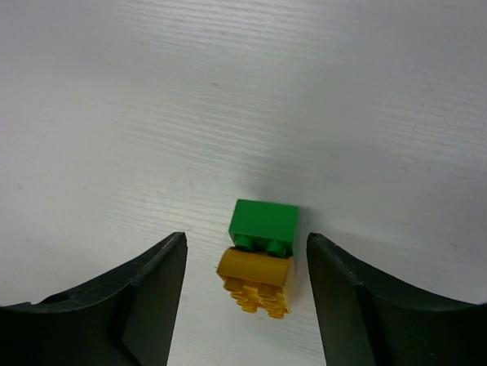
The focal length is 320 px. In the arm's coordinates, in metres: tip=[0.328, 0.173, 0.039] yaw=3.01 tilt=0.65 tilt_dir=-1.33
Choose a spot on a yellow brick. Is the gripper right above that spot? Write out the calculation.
Yellow brick: pixel (262, 255)
Where the gripper would land: (245, 239)
Offset right in the picture ≈ 0.008 m
Offset up in the picture ≈ -0.006 m
Picture right, in the arm's axes = (cos(yaw), sin(yaw)) = (cos(3.01), sin(3.01)) = (-0.991, 0.131)
Picture up, in the arm's axes = (-sin(yaw), cos(yaw)) = (-0.131, -0.991)
Move = offset right * picture right + offset up * picture up = 0.008 * (-0.991, 0.131) + (-0.006) * (-0.131, -0.991) = (-0.007, 0.007) m
Goal = tip + move = (0.328, 0.173) + (-0.007, 0.007) = (0.321, 0.180) m
Distance to move = sqrt((-0.007)^2 + 0.007^2) = 0.010 m
Lined up (within 0.02 m)? 0.010 < 0.02, so yes
